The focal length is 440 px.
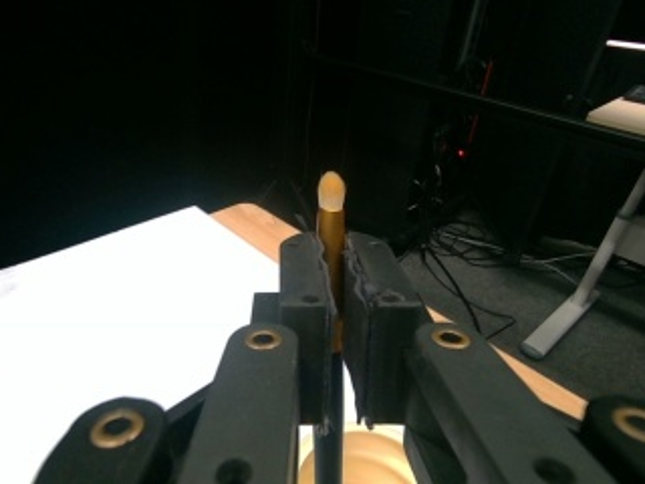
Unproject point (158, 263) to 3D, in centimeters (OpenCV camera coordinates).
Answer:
(-19.7, 2.5, 51.1)

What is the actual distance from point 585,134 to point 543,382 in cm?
65.8

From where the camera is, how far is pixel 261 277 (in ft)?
1.676

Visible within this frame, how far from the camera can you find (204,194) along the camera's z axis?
1373mm

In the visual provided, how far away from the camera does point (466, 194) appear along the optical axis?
2.139 metres

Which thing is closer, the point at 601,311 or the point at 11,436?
the point at 11,436

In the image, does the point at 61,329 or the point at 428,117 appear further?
the point at 428,117

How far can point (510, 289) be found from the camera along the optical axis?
176.6 cm

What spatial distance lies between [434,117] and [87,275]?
1493mm

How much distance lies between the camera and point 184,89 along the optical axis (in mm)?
1154

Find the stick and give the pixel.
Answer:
(331, 232)

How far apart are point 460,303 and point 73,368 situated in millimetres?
1482

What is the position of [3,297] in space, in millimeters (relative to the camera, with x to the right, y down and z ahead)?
(-334, 58, 431)

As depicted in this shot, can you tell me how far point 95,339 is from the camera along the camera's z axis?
1.312 feet

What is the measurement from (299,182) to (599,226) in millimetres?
1285

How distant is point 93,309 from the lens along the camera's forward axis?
43.3 cm

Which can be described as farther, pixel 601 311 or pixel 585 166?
pixel 585 166

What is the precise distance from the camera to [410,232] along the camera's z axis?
1.803 meters
